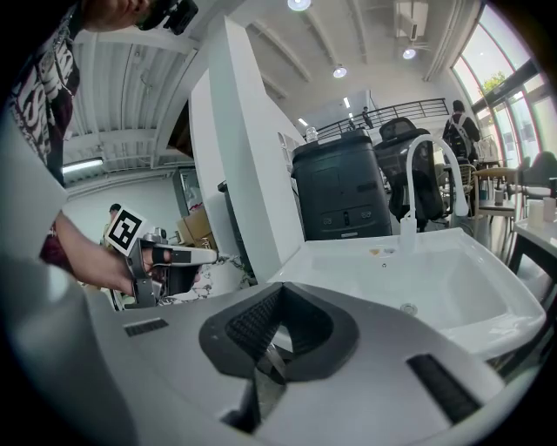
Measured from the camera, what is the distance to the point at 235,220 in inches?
48.45

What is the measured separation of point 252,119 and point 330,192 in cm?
56.2

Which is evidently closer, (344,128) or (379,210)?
(379,210)

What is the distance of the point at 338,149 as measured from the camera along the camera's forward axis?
2.206 feet

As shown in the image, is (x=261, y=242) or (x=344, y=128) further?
(x=344, y=128)

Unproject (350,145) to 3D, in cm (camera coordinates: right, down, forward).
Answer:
(39.6, -41.7, 64.9)

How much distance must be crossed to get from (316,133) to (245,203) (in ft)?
1.956

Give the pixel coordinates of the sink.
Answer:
(452,270)

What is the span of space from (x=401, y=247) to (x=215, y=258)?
58.1cm

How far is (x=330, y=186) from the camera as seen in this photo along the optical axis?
741 millimetres

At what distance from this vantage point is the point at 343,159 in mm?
681

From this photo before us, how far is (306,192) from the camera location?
32.20 inches

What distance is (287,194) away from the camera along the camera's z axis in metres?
0.648

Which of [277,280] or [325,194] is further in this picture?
[325,194]

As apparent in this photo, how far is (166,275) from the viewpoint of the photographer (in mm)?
166

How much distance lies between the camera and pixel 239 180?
54.7 cm

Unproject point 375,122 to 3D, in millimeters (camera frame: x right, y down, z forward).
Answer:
(3720, -3764, 3837)

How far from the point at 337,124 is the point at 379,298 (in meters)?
6.203
